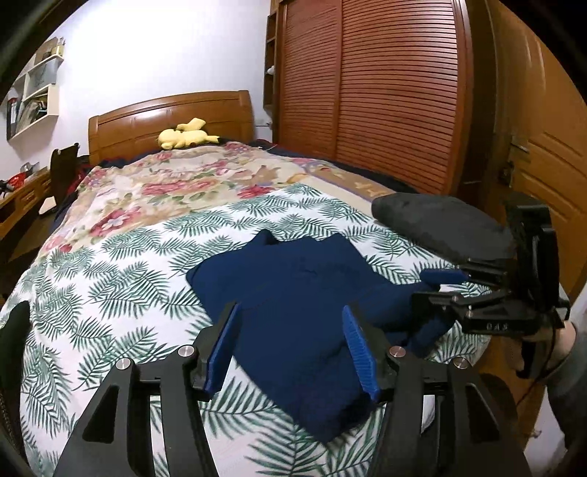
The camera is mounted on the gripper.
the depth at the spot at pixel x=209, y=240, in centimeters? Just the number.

53.2

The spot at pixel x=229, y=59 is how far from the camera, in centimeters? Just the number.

141.0

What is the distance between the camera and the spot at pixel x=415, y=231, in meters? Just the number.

0.457

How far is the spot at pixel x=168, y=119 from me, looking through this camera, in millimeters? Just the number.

1388

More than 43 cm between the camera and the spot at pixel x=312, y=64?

Yes

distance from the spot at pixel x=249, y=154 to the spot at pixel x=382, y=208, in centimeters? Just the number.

111.5

